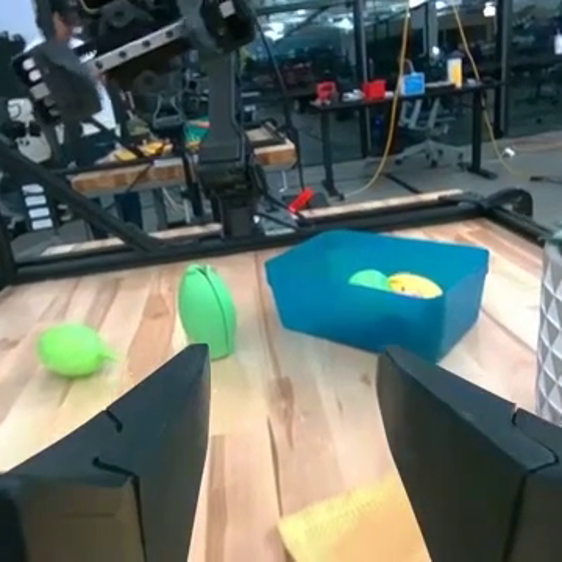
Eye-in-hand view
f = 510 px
Comparing how far the yellow cloth and the lime toy at 75,353 are from the camera, the farther is the lime toy.
The estimated width of the blue container at 370,319 is 7.7 in.
In reality, the lime toy at 75,353 is 2.5 in wide.
